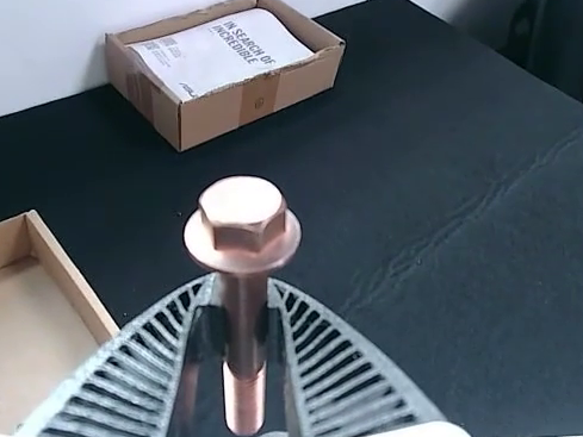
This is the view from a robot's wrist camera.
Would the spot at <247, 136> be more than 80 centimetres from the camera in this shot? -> No
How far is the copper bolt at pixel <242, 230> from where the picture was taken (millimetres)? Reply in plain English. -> The camera is separated from the copper bolt at pixel <242, 230> by 108 millimetres.
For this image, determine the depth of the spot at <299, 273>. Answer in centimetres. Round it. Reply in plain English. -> Relative to the camera, the spot at <299, 273> sits at a depth of 47 centimetres.
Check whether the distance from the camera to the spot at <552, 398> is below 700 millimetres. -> Yes
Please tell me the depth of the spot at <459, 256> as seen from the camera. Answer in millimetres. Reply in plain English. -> The spot at <459, 256> lies at roughly 499 millimetres from the camera.
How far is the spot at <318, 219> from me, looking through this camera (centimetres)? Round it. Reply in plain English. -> The z-distance from the camera to the spot at <318, 219> is 52 centimetres.
